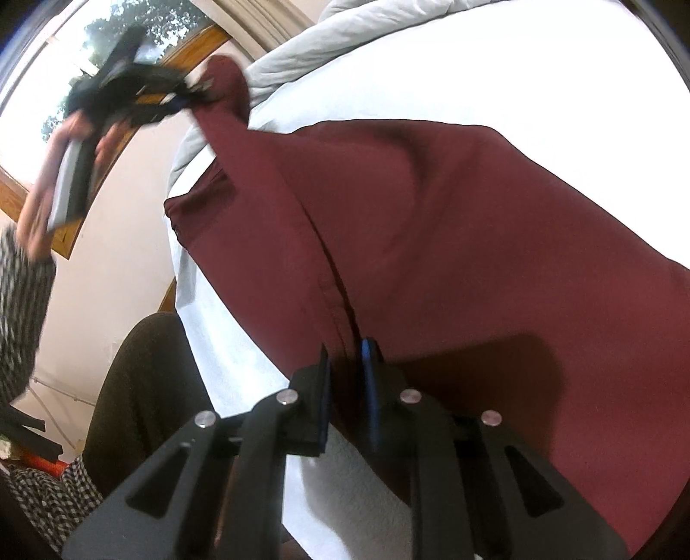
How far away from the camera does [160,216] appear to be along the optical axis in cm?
101.7

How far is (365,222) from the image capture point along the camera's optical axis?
0.504ft

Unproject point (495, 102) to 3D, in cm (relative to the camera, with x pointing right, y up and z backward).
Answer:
(14.3, 17.4, -17.9)

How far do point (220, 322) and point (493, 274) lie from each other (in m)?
0.24

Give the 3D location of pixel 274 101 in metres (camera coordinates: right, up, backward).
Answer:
(-0.170, 0.429, -0.502)

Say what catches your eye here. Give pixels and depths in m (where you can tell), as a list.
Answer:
- pants (431, 241): 0.134 m
- sheet (539, 78)

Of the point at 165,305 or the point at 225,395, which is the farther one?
the point at 165,305

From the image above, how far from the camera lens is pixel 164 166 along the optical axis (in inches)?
36.83

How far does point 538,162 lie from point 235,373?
0.29m

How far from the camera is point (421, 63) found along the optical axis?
283mm

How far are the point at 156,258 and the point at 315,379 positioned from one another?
4.525ft

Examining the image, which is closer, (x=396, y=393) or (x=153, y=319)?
(x=396, y=393)

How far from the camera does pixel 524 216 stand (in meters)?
0.11

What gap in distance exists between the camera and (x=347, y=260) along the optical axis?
151 mm

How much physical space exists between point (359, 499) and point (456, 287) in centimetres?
13.0

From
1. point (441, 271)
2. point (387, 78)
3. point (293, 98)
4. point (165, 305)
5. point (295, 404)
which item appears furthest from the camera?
point (165, 305)

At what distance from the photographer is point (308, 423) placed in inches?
2.83

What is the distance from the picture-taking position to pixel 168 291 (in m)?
1.18
